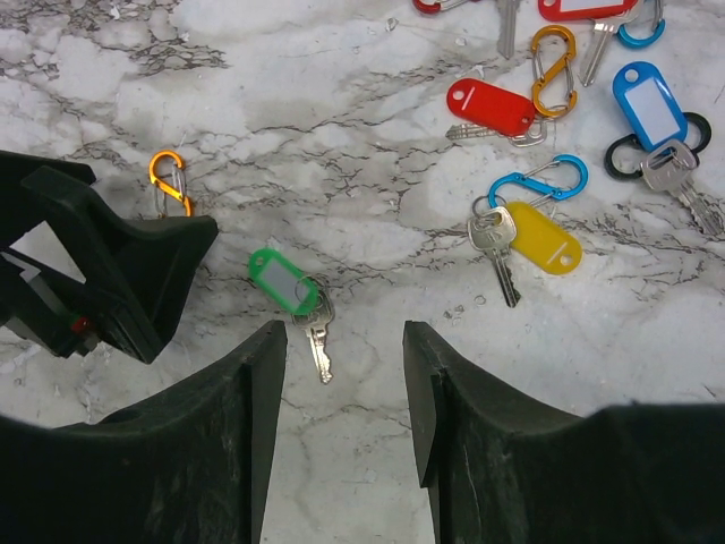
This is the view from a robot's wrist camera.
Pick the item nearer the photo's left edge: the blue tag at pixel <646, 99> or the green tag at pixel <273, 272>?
the green tag
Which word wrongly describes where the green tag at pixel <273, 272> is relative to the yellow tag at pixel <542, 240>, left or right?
right
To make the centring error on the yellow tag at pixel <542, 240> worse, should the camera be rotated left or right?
left
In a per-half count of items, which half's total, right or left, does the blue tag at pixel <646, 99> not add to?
left
